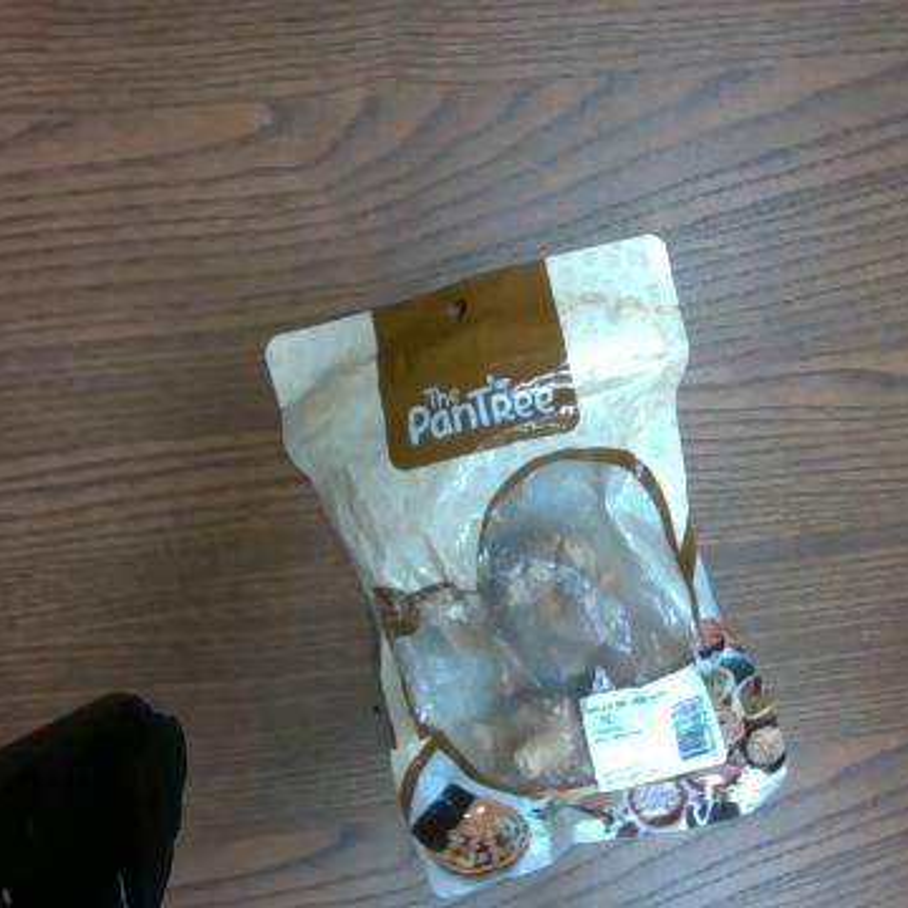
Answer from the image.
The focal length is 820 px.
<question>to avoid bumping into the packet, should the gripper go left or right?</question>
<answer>right</answer>
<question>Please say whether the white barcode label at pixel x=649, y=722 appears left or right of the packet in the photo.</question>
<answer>right</answer>
